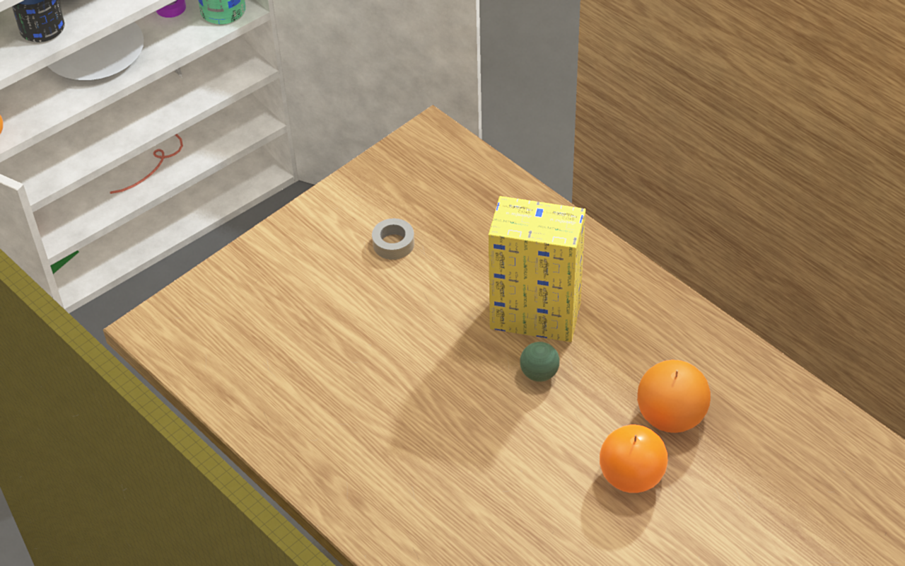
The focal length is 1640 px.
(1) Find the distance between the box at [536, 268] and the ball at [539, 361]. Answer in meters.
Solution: About 0.11 m
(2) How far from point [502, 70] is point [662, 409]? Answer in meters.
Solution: About 1.94 m
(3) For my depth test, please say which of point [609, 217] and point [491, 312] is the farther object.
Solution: Point [609, 217]
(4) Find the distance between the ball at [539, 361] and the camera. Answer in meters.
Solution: About 1.88 m
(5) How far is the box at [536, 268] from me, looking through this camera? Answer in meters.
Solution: About 1.86 m
